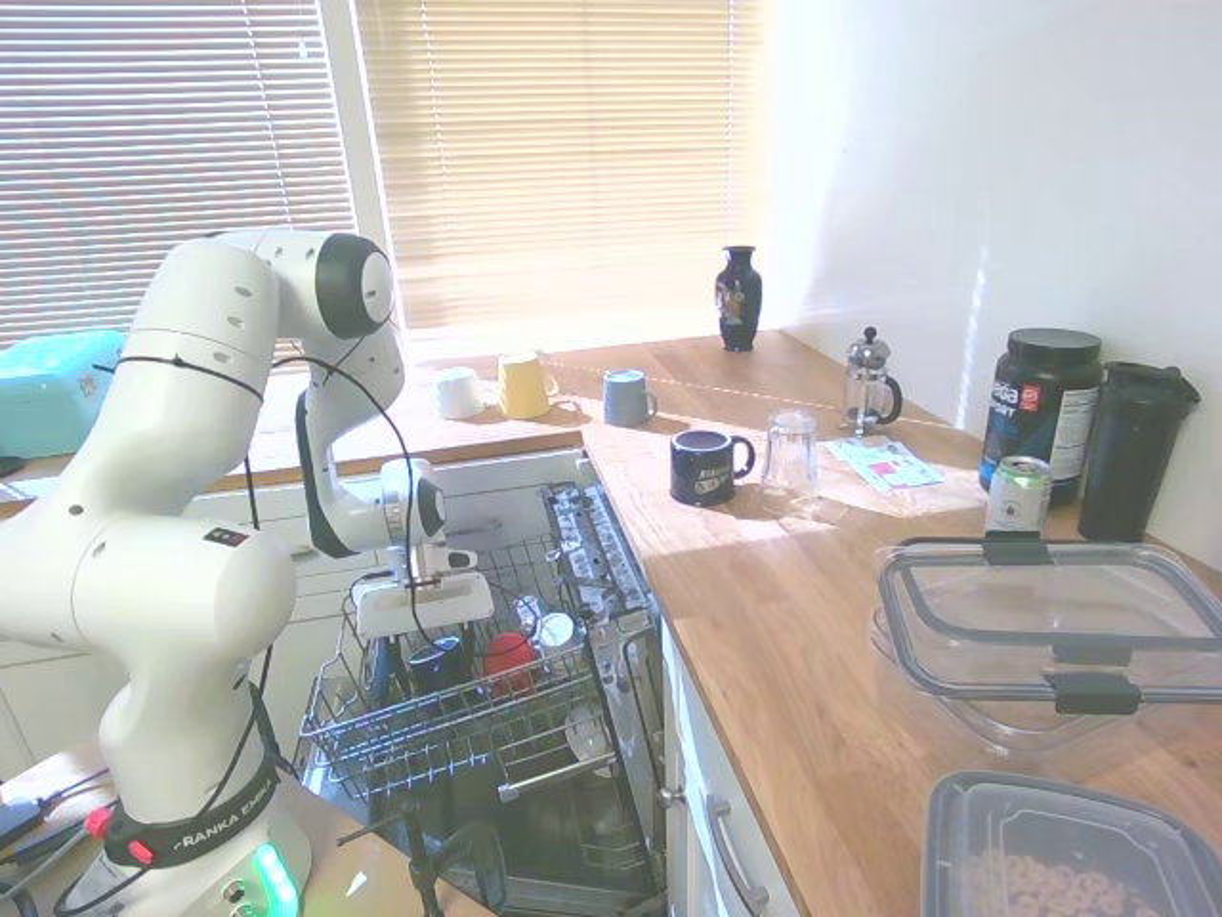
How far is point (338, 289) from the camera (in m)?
0.706
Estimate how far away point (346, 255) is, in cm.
70.8
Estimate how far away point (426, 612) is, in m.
1.122
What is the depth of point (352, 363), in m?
0.855
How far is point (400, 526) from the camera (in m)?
1.022
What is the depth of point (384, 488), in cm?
103.1
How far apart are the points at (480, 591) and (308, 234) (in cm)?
59.3
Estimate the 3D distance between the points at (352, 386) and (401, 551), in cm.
31.7
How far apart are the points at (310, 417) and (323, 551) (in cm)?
20.6
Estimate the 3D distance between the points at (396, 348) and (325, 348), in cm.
7.9
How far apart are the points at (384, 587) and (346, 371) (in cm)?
38.8
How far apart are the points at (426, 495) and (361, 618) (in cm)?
22.5
